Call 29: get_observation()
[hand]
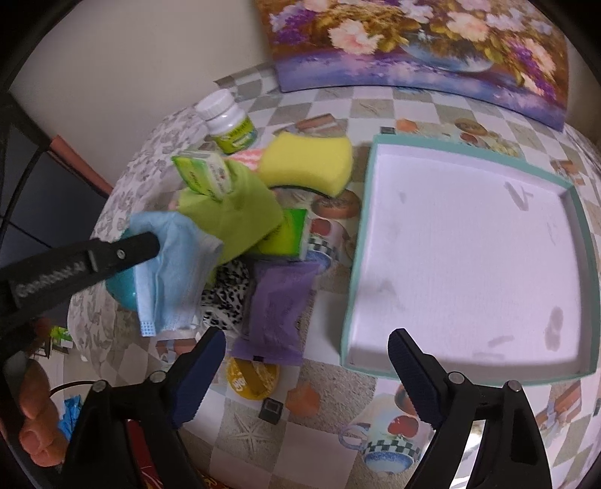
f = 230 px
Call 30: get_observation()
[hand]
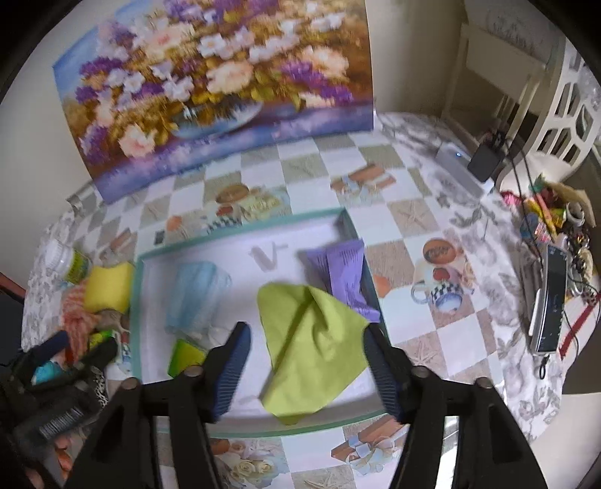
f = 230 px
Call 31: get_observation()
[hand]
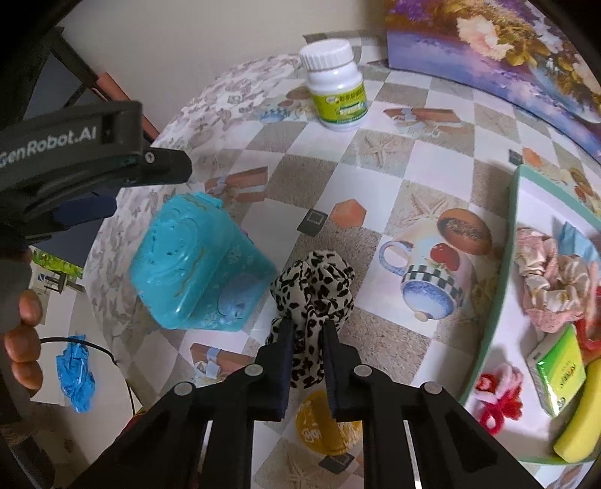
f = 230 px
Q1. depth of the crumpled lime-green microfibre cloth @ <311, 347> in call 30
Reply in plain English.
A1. The distance between the lens and the crumpled lime-green microfibre cloth @ <311, 347> in call 30 is 223 millimetres.

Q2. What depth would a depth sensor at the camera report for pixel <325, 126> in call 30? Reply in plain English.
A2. Pixel <325, 126> in call 30 lies at roughly 363 millimetres from the camera.

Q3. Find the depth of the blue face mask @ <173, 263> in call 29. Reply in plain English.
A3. By my estimate, the blue face mask @ <173, 263> in call 29 is 141 millimetres from the camera.

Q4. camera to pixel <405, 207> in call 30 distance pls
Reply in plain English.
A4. The depth of pixel <405, 207> in call 30 is 302 millimetres.

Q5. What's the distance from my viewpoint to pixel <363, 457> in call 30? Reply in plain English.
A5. The distance between the lens and pixel <363, 457> in call 30 is 179 millimetres.

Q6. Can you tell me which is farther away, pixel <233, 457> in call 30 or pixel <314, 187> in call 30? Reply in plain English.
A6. Checking pixel <233, 457> in call 30 against pixel <314, 187> in call 30, the farther from the camera turns out to be pixel <314, 187> in call 30.

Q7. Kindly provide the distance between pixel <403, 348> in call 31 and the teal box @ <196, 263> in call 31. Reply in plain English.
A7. Between pixel <403, 348> in call 31 and the teal box @ <196, 263> in call 31, the distance is 148 millimetres.

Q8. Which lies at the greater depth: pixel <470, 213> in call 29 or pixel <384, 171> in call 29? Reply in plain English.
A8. Looking at pixel <470, 213> in call 29 and pixel <384, 171> in call 29, the one further back is pixel <384, 171> in call 29.

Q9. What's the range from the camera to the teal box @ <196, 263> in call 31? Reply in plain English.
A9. Along the camera's viewing axis, the teal box @ <196, 263> in call 31 is 117 millimetres out.

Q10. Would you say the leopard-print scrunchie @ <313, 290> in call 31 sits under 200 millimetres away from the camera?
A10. yes

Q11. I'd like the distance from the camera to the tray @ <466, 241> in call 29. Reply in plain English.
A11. The depth of the tray @ <466, 241> in call 29 is 179 millimetres.

